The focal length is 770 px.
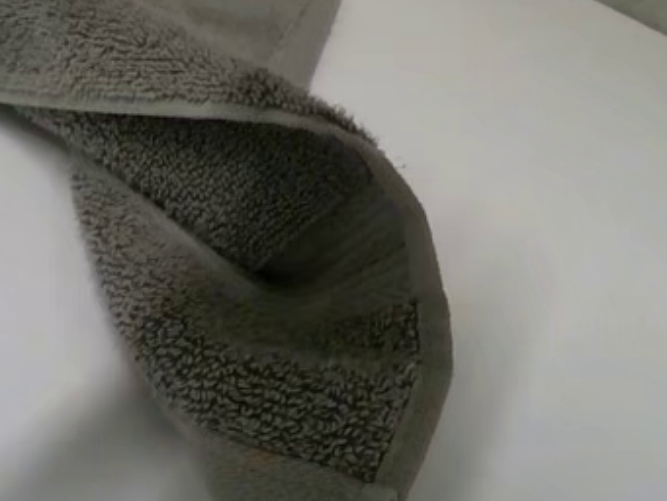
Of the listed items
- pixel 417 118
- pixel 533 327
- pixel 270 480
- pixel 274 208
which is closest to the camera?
pixel 270 480

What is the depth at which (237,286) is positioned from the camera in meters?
0.22

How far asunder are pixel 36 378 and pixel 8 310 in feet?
0.07

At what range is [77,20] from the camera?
225 millimetres

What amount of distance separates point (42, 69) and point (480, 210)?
0.19m

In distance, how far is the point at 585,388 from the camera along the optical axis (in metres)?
0.27

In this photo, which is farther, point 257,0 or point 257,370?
point 257,0

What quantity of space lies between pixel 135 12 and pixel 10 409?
0.12m

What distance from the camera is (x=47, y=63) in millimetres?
231

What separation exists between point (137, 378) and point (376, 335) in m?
0.07

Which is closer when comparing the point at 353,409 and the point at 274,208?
the point at 353,409

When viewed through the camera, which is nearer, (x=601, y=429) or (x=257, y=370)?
(x=257, y=370)

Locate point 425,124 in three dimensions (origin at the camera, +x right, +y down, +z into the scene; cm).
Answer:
(4.4, -6.2, 37.6)

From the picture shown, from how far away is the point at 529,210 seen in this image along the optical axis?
0.35m

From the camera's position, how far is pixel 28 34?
234mm

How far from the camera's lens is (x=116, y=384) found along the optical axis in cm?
20.5

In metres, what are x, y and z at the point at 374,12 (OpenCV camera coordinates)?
(0.025, -0.145, 0.460)

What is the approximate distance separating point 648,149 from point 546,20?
0.543ft

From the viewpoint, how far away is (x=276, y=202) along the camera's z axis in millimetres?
220

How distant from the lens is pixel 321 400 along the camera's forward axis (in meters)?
0.17

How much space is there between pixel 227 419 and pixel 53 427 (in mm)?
48

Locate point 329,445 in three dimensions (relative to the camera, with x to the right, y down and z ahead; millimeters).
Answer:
(-1, 40, 166)

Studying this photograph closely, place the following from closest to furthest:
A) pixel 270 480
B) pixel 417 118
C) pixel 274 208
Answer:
pixel 270 480 → pixel 274 208 → pixel 417 118
